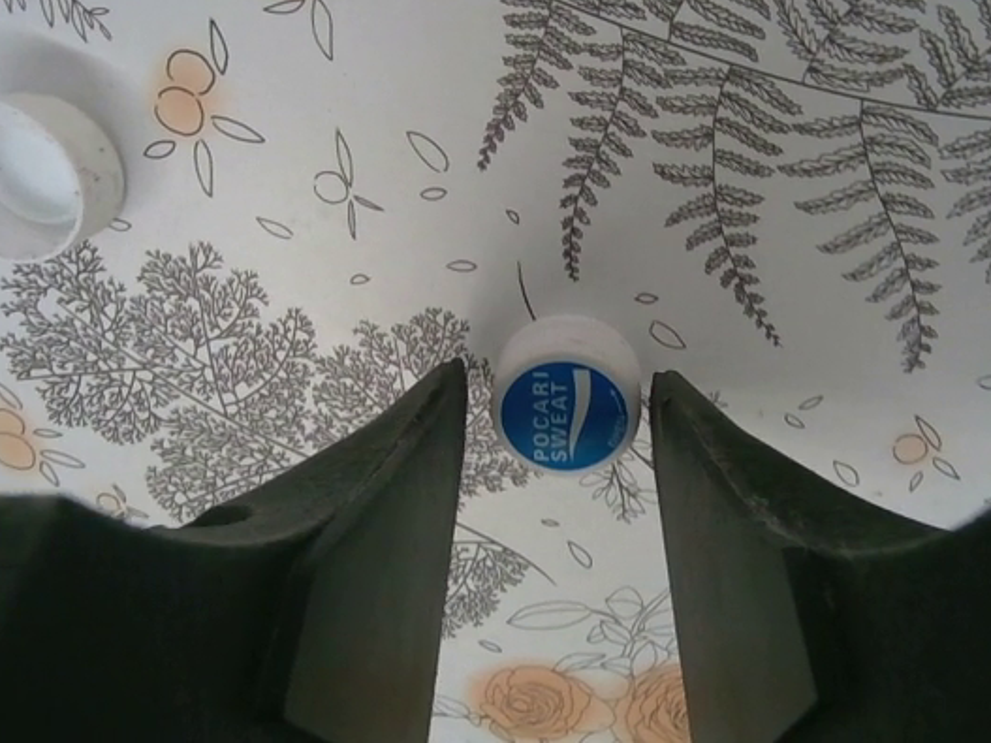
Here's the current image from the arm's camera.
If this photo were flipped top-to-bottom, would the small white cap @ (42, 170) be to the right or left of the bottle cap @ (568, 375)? left
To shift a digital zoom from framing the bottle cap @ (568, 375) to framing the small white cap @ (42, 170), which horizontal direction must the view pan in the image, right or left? left
